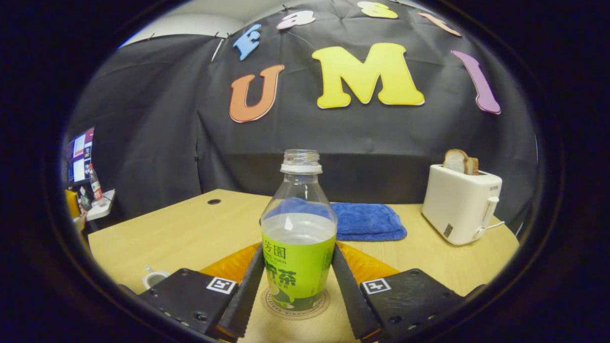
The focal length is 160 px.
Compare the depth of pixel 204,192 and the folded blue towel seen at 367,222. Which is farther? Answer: pixel 204,192
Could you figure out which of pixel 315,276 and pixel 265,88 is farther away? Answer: pixel 265,88
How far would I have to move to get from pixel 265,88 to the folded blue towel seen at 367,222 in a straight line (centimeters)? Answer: 70.6
